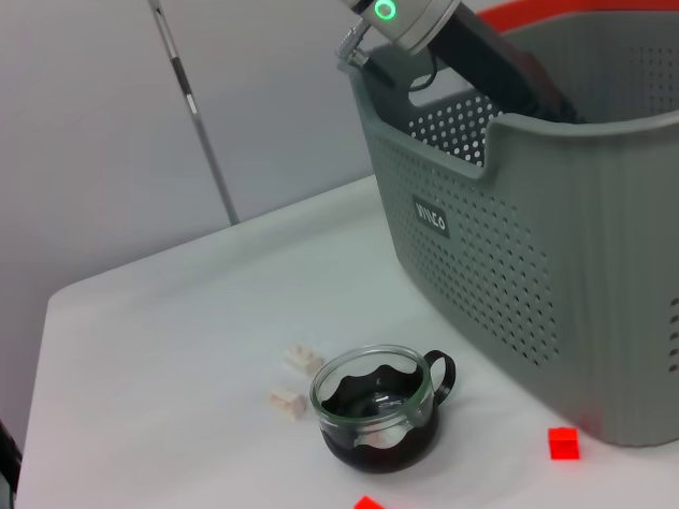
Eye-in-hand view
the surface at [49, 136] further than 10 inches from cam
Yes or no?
yes
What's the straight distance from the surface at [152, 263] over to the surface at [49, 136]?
That's roughly 186 millimetres.
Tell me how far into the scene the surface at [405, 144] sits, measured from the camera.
Roughly 450 millimetres from the viewpoint.
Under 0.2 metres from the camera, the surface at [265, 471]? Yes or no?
no
